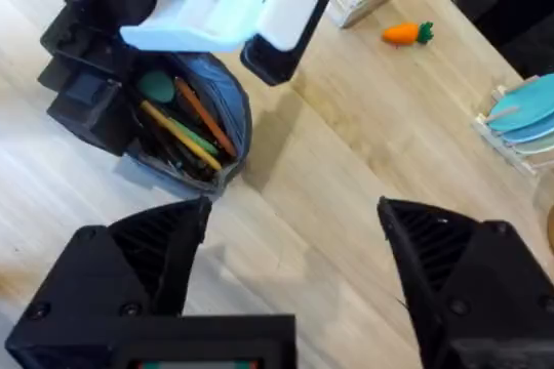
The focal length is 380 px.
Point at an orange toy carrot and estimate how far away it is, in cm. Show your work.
Pixel: (407, 34)
Opposite edges: (382, 35), (432, 33)
Span in the image = √((432 - 382)² + (35 - 33)²) = 50 px
Real span ≈ 7.7 cm
Distance = focal length · real span / span in the image = 380 · 7.7 / 50 = 58.5 cm
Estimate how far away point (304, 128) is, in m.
0.503
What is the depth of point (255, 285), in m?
0.450
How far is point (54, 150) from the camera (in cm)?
42.0
